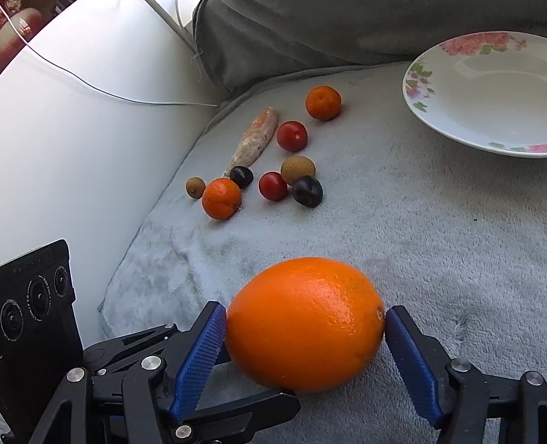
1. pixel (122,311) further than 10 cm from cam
yes
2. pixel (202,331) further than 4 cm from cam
yes
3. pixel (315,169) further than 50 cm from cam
no
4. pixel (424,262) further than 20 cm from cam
no
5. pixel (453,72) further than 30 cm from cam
no
